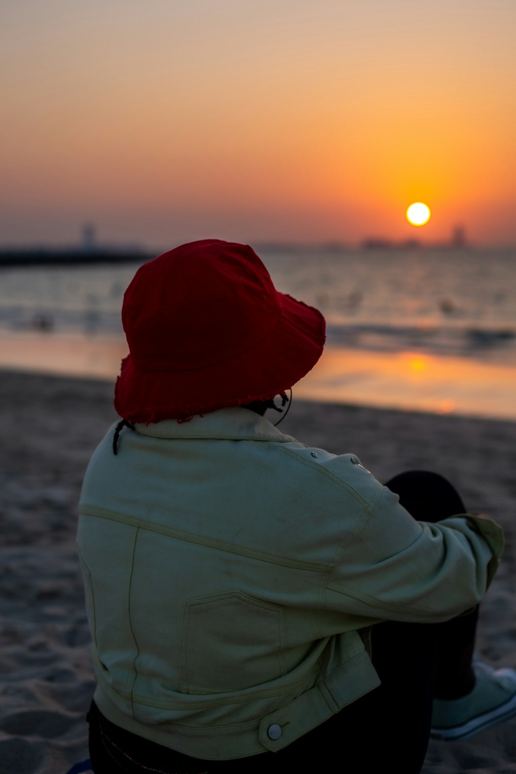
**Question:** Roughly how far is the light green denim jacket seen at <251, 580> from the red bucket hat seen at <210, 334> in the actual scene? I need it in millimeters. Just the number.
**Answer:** 355

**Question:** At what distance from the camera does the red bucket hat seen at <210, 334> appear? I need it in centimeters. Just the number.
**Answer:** 160.2

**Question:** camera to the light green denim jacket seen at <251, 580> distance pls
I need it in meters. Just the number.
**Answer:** 1.602

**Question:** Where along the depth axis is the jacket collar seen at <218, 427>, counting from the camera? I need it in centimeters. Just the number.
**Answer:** 161.1

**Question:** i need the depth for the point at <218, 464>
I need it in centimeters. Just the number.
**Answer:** 160.1

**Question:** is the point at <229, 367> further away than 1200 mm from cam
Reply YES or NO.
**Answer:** YES.

